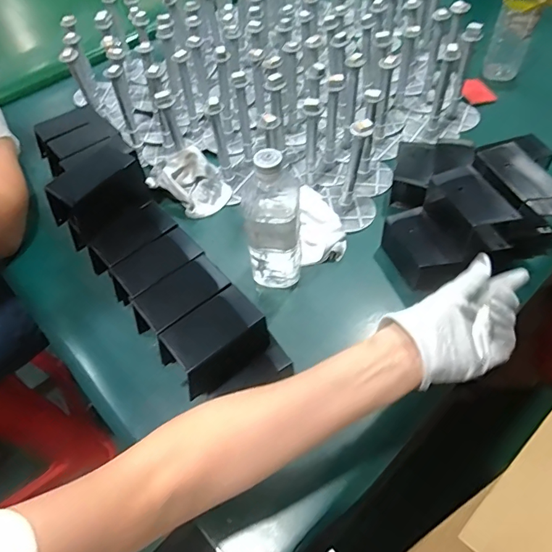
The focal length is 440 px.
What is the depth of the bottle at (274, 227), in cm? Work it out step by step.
Opposite edges: (269, 148), (271, 287)
True size ≈ 16.7 cm
Size in the image = sqrt((271 - 269)^2 + (287 - 148)^2) = 139 px
Depth = focal length * true size / size in the image = 440 * 16.7 / 139 = 52.9 cm
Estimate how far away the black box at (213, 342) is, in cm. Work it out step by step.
Opposite edges: (162, 360), (248, 299)
True size ≈ 10.8 cm
Size in the image = sqrt((248 - 162)^2 + (360 - 299)^2) = 105 px
Depth = focal length * true size / size in the image = 440 * 10.8 / 105 = 45.3 cm
